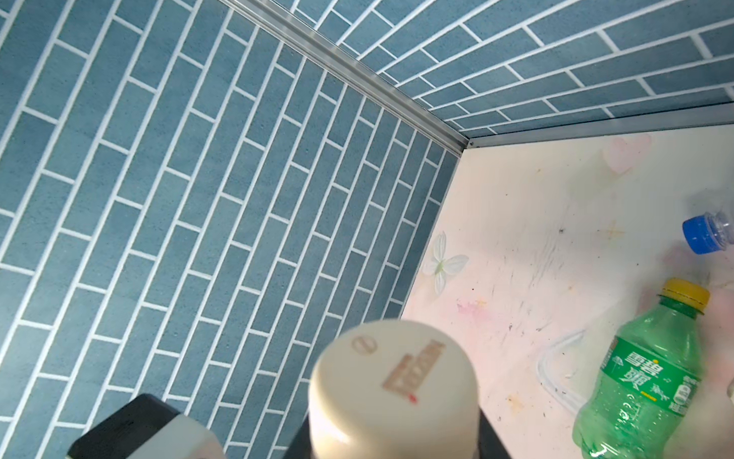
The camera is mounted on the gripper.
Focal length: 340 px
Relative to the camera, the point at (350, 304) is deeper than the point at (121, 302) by 0.15 meters.
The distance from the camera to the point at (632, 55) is 0.33 meters.
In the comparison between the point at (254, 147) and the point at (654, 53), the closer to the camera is the point at (654, 53).
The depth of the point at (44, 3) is 0.47 meters.
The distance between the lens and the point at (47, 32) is 0.47 meters.
